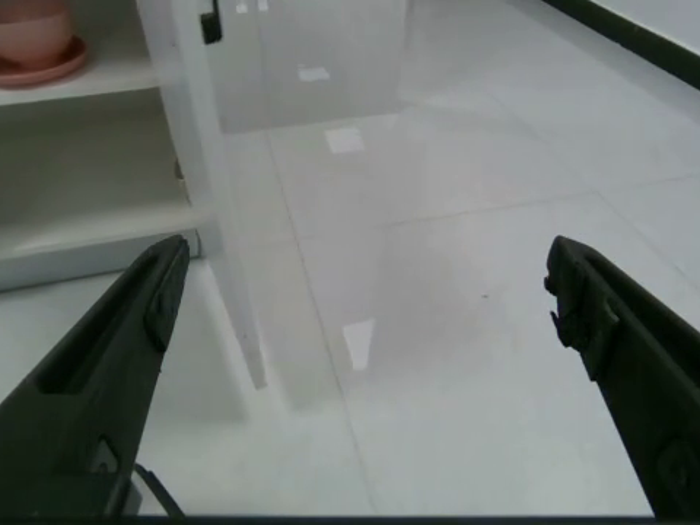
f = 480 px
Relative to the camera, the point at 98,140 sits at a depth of 1.06 m.
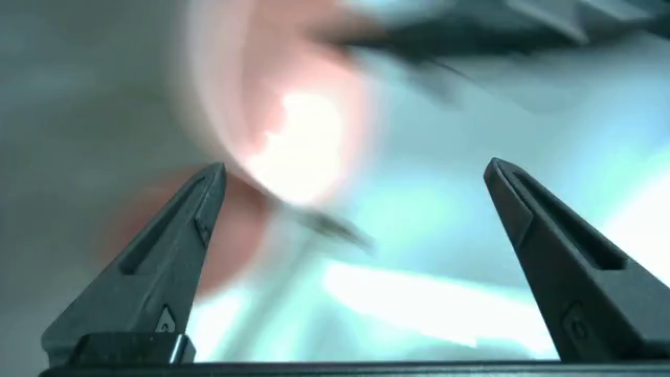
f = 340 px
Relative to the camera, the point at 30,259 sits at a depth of 0.33 m.
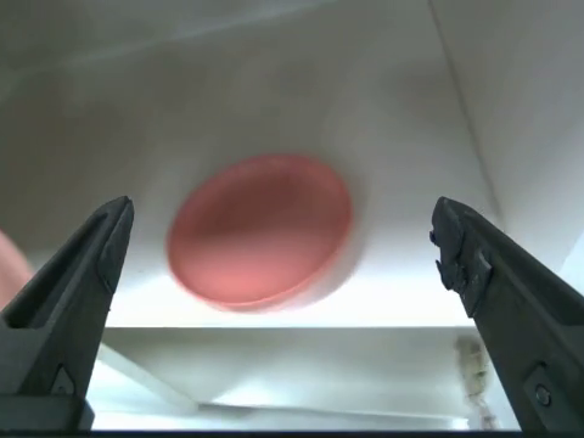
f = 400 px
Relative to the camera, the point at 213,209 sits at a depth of 0.35 m.
